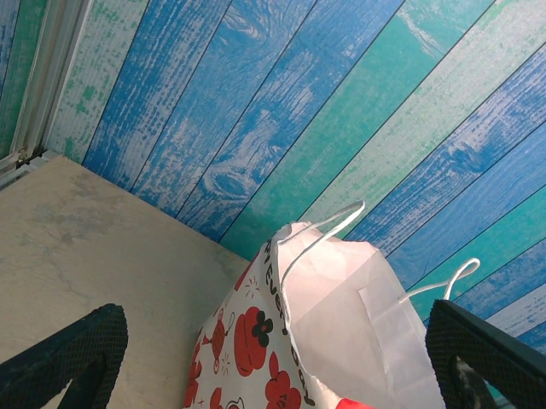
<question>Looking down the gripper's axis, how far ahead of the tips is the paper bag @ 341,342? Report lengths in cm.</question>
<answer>20.5 centimetres</answer>
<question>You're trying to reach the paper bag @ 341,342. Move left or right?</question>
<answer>right</answer>
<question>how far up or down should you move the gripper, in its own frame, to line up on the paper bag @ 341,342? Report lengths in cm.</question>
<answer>24.9 centimetres down</answer>
